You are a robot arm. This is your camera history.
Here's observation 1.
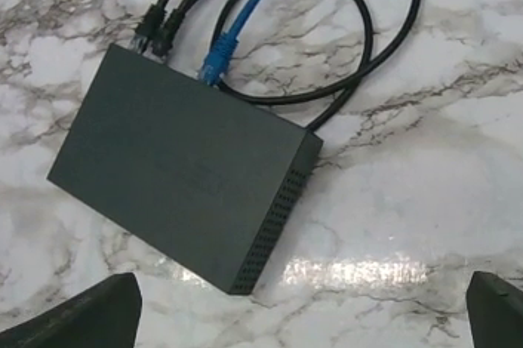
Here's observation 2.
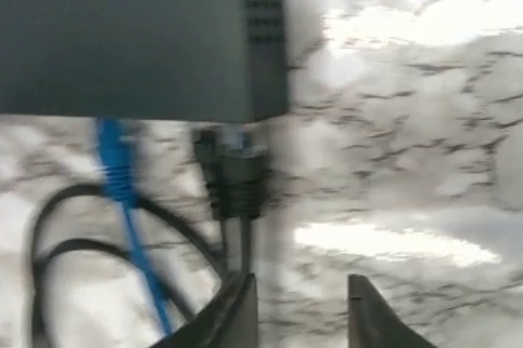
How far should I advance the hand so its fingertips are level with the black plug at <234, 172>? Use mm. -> 51 mm.
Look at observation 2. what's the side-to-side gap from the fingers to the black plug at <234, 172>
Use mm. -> Left by 23 mm.
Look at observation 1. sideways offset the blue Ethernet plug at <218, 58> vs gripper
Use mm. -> Left by 56 mm.
